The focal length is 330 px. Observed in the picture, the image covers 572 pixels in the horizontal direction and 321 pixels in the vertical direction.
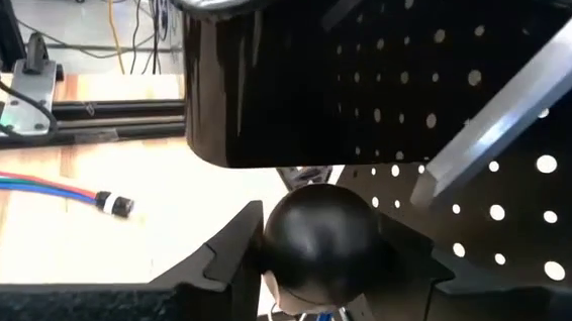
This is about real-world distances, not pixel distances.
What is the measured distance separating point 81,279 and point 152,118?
0.248m

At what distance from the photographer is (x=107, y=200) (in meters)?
0.349

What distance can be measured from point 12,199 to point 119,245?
0.423 ft

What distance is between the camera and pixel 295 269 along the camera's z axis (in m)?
0.079

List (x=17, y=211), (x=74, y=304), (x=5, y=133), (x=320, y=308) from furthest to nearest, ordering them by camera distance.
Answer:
(x=5, y=133), (x=17, y=211), (x=320, y=308), (x=74, y=304)

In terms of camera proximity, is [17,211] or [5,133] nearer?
[17,211]

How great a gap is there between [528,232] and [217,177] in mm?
376

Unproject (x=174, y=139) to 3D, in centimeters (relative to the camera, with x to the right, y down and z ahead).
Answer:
(-16.3, -3.0, 47.3)

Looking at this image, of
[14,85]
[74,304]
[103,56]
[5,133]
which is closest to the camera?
[74,304]

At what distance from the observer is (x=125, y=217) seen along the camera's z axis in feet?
1.162

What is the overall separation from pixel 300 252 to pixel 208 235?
12.08 inches

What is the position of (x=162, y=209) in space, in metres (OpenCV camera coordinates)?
(-0.144, 0.057, 0.376)

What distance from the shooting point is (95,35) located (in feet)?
7.373

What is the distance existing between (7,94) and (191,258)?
1.687 ft

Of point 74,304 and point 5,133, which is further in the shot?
point 5,133

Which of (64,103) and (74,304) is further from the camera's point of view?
(64,103)

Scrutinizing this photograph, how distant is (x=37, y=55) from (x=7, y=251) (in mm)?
333

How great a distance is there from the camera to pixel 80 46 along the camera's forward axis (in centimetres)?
207.9

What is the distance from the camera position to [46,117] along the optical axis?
405 millimetres

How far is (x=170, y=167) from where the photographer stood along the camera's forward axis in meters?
0.430

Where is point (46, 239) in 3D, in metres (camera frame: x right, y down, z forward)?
(-0.236, 0.078, 0.314)

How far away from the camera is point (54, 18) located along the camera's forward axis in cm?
228.8

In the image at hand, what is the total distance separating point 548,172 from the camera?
95mm
